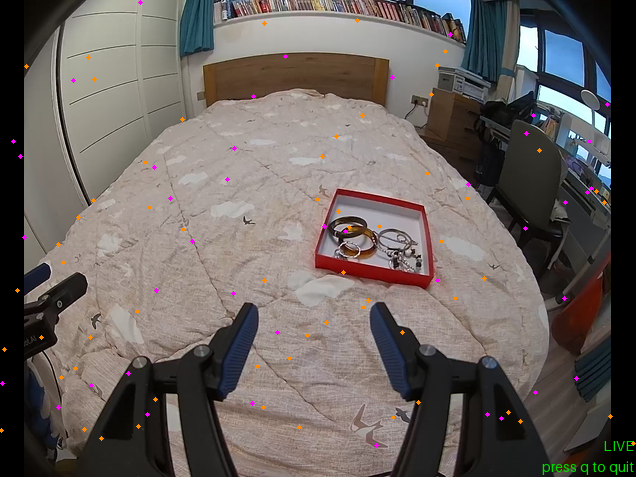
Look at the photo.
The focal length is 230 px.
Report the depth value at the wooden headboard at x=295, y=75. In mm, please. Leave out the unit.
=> 1436
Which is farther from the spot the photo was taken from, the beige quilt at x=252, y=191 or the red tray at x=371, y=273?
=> beige quilt
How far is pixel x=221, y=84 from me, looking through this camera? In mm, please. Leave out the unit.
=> 1453
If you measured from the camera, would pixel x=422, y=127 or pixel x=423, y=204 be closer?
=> pixel x=423, y=204
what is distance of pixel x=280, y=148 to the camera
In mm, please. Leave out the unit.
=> 789
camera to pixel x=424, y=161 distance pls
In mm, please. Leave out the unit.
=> 735
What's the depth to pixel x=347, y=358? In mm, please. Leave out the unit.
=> 265
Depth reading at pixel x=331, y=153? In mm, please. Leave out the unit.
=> 760
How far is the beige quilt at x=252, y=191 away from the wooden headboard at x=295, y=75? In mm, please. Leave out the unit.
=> 1540
